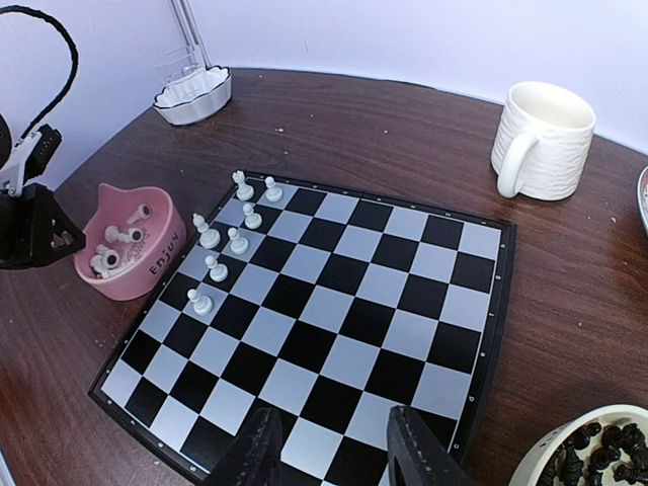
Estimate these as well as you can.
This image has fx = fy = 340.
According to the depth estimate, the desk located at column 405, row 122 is 411 millimeters from the camera.
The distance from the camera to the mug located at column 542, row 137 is 251 millimeters.
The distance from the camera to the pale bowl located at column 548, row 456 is 139 millimeters.
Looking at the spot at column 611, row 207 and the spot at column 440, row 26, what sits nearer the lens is the spot at column 611, row 207.
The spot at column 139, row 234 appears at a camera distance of 342 millimeters.
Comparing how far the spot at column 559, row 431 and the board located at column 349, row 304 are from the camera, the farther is the board located at column 349, row 304.
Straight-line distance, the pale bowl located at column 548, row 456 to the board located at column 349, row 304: 170 millimeters.
